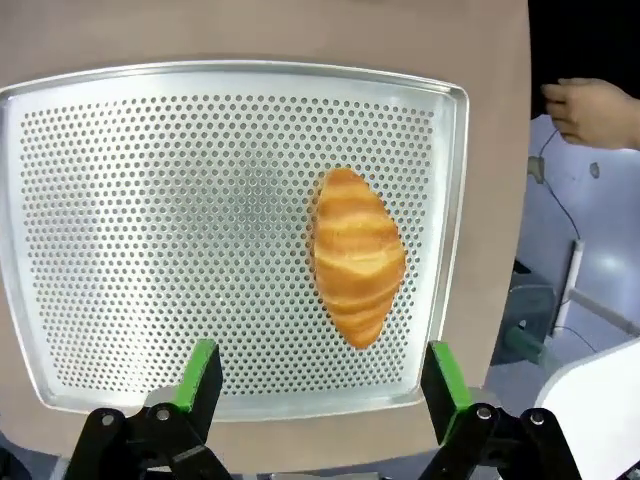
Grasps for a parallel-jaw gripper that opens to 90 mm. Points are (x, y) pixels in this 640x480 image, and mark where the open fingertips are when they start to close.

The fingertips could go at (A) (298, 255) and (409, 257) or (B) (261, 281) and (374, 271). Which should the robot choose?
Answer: A

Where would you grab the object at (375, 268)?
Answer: [[299, 266], [408, 260]]

